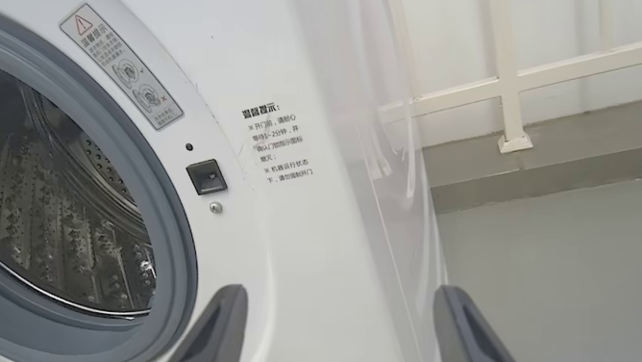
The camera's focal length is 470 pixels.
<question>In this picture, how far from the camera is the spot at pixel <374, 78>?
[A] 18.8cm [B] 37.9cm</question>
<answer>[B]</answer>
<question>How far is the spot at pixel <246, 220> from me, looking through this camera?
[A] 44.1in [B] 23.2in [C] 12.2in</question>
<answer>[C]</answer>
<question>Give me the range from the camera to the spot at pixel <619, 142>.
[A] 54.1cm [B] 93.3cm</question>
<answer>[B]</answer>
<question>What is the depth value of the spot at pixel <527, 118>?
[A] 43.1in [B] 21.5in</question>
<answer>[A]</answer>
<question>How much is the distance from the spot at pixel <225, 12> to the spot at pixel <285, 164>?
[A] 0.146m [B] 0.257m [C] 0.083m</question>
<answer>[C]</answer>
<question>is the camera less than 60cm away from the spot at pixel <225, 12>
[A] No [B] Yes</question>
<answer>[B]</answer>
